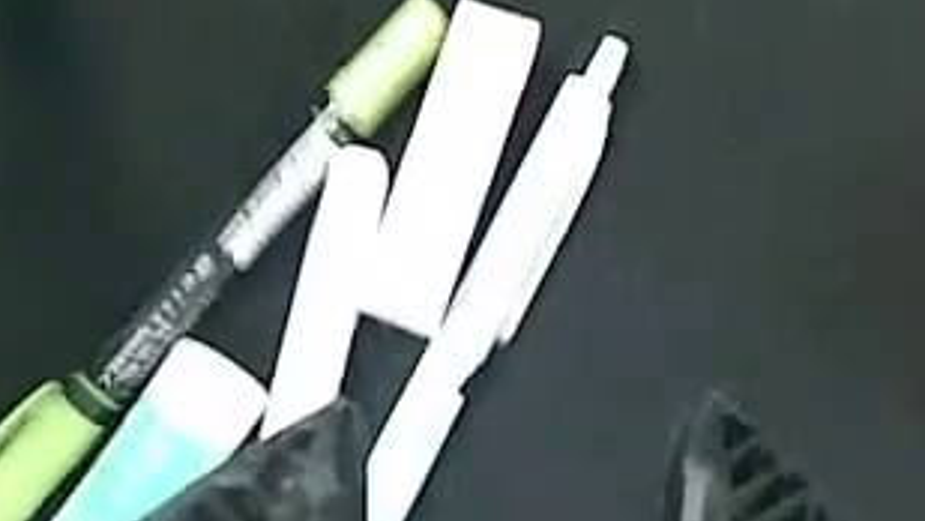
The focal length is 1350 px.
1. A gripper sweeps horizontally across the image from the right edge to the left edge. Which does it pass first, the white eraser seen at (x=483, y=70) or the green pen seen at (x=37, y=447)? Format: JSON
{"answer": "the white eraser"}
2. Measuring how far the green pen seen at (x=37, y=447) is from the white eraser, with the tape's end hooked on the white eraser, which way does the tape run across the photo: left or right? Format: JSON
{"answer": "left"}
